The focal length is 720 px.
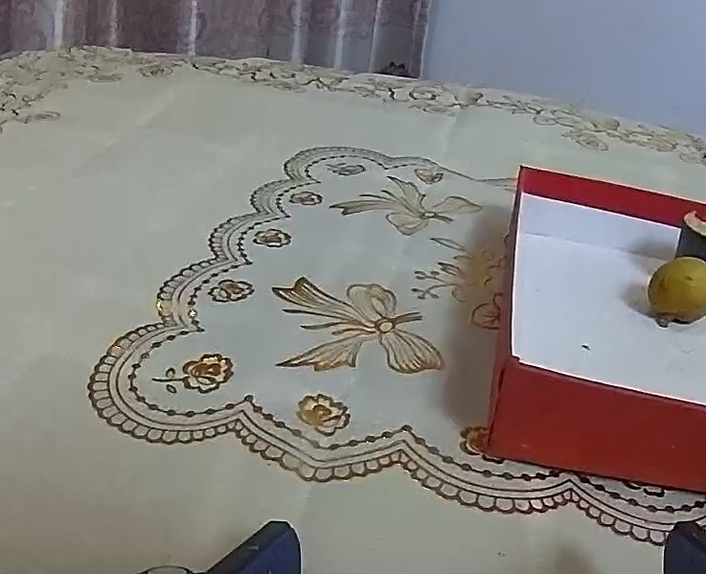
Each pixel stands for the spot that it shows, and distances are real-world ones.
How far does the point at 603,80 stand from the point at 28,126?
1.016 metres

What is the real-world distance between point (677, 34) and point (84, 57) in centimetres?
94.4

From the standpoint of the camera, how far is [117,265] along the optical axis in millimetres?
300

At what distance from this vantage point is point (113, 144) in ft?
1.416

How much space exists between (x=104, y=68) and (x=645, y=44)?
918mm

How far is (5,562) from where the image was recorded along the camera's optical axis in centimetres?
16.3

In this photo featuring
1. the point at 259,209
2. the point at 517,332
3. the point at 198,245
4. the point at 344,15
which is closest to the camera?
the point at 517,332

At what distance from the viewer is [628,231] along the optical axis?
34.8cm

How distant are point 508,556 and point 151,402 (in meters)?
0.121

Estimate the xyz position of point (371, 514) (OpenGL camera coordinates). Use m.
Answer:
(0.004, -0.062, -0.190)

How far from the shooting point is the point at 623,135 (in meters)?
0.559

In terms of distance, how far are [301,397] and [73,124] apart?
330 millimetres

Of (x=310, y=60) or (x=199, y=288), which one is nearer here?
(x=199, y=288)

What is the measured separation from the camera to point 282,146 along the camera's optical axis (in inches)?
17.52

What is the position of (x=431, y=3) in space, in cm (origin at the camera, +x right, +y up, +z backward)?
(13.3, 55.1, -131.1)

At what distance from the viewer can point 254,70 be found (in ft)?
2.043

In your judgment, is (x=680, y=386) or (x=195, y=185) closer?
(x=680, y=386)

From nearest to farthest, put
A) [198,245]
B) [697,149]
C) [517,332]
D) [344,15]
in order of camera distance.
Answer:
[517,332] < [198,245] < [697,149] < [344,15]

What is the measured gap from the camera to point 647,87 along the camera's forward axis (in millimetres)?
1149

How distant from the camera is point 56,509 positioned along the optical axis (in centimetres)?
18.1

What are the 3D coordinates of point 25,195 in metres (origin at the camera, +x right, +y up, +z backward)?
(-0.179, 0.052, -0.360)

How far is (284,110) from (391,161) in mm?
119
